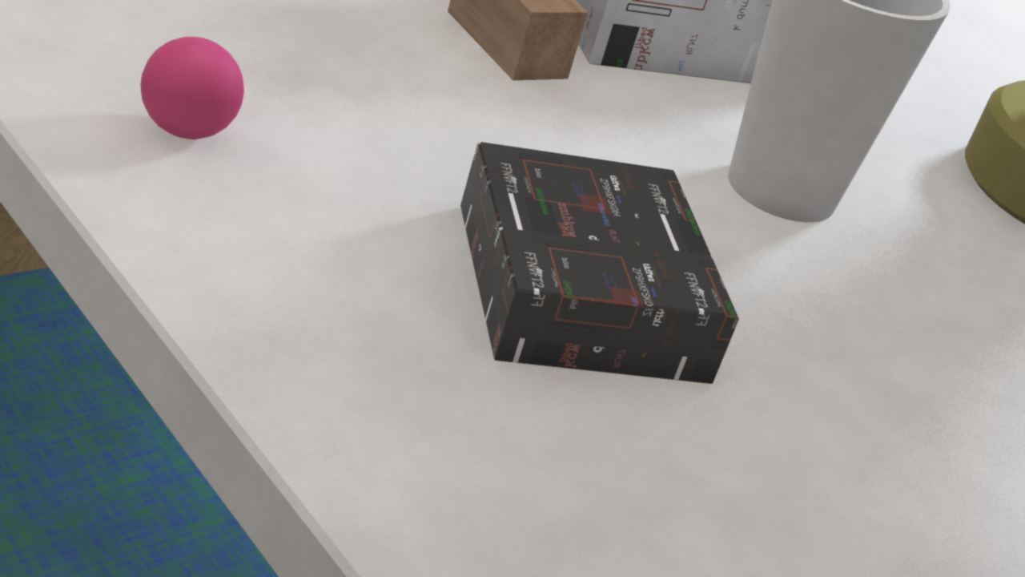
Relative to the camera, the ball at <192, 87> sits at a depth of 533 millimetres.
The camera depth at the block at <524, 34> is 651 millimetres.
The straight-line distance between the block at <524, 34> and the box at <593, 266> is 183 millimetres.
